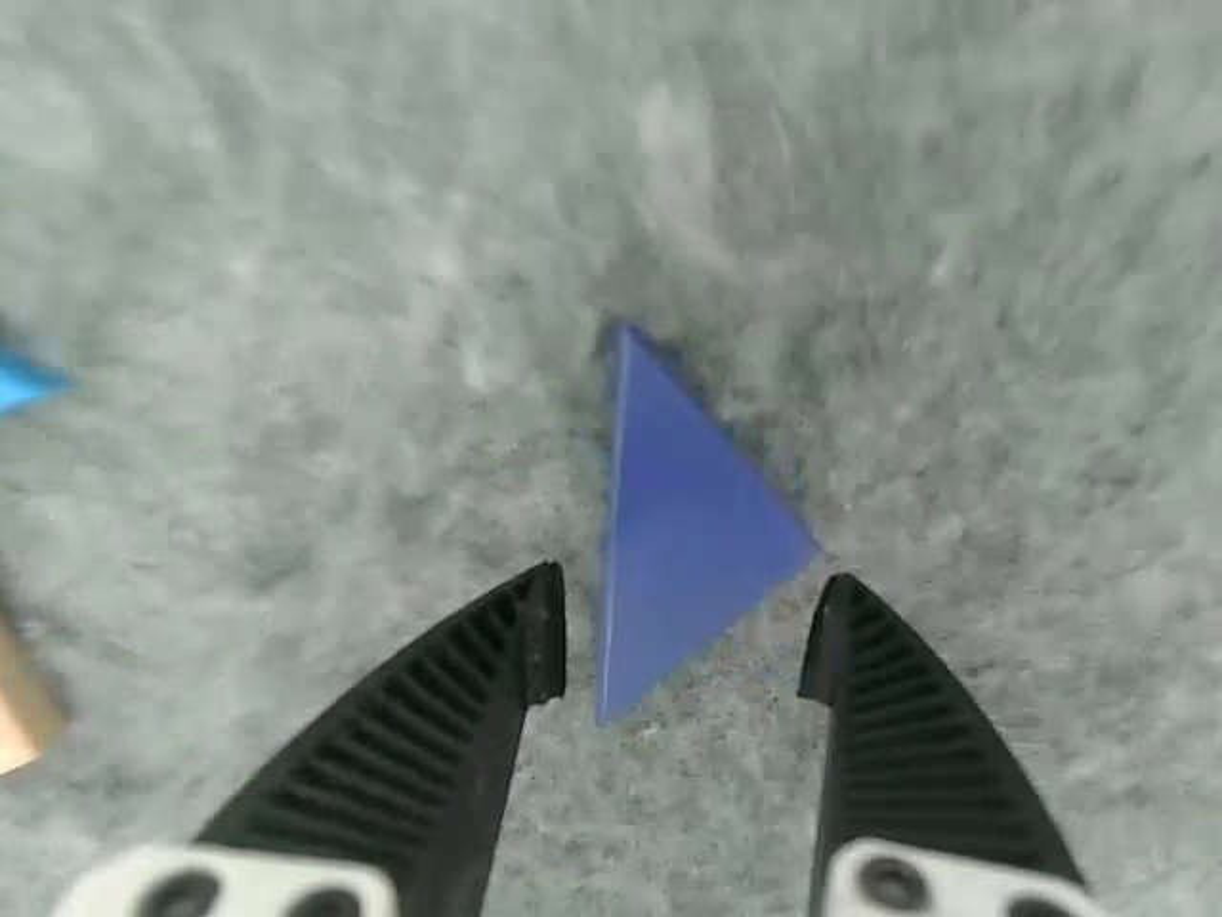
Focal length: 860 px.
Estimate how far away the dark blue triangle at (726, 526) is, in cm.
14.5
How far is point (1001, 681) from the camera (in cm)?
15.4
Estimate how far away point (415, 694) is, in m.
0.10
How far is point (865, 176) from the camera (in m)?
0.13
